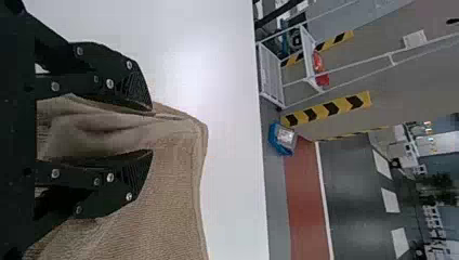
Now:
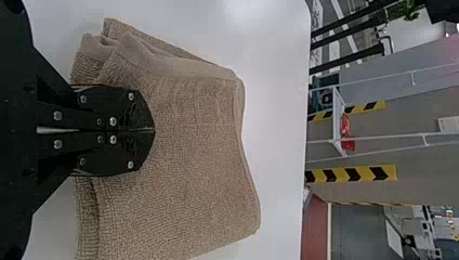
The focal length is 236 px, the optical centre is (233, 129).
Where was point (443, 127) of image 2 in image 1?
[408, 44]
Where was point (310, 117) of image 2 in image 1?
[283, 62]
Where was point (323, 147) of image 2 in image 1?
[300, 88]
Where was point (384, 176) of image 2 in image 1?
[360, 103]
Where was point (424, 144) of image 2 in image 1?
[392, 64]
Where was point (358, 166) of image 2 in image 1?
[336, 99]
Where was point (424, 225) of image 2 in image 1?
[407, 147]
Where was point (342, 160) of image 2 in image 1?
[320, 97]
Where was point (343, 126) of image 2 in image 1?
[316, 63]
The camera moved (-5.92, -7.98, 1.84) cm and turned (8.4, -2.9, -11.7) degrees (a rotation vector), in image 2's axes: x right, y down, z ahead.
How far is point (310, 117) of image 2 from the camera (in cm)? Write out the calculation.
Match in image 1: (283, 62)
Lens distortion: small
Without the rotation = (283, 62) rotated by (-8.4, 2.9, 11.7) degrees = (303, 110)
Shift in x = 303 - 310 = -7 px, too small to triangulate
Estimated depth ~ 243.1 cm
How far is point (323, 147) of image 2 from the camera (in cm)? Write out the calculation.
Match in image 1: (300, 88)
Lens distortion: small
Without the rotation = (300, 88) rotated by (-8.4, 2.9, 11.7) degrees = (316, 138)
Shift in y = 138 - 147 = -9 px, too small to triangulate
Estimated depth ~ 215.8 cm
